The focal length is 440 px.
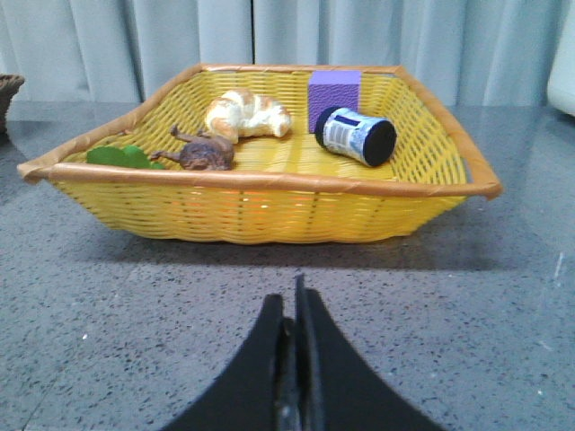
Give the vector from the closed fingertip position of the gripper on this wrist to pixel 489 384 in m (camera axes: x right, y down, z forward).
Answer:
(0.091, 0.051, 0.089)

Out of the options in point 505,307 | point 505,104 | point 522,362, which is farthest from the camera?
point 505,104

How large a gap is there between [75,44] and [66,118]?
0.145 meters

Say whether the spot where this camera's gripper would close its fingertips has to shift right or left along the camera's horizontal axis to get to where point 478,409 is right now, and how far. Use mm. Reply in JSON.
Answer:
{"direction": "right", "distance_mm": 81}

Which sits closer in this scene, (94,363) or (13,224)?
(94,363)

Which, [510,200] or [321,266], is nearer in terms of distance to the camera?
[321,266]

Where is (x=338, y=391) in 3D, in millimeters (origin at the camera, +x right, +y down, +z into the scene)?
(8, 29, 70)

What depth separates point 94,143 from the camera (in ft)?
1.139

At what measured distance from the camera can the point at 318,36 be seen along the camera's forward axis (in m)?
0.702

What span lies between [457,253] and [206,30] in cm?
55.8

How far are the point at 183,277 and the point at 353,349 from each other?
21.6 centimetres

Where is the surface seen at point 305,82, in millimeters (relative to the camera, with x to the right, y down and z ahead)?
(27, -163, 588)

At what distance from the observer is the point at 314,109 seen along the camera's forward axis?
0.525m

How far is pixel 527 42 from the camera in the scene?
26.81 inches

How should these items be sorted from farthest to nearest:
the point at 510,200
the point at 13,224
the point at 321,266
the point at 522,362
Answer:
the point at 510,200
the point at 13,224
the point at 321,266
the point at 522,362

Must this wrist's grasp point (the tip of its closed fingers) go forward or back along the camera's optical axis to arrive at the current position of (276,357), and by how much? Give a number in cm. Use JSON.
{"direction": "back", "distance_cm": 3.5}

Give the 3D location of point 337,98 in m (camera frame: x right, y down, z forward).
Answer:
(0.061, -0.124, 0.514)

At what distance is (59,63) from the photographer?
742mm

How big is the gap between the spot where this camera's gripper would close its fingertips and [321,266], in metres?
0.179

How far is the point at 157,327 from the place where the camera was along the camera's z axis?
24.3 cm

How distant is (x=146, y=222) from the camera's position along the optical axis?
292mm

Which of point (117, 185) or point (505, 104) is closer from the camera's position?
point (117, 185)

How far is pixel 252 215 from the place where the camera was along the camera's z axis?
0.274 meters

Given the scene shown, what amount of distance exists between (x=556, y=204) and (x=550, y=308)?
0.530ft

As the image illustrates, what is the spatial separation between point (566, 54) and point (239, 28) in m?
0.469

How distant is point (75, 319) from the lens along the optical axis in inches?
9.82

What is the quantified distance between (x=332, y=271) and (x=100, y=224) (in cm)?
19.0
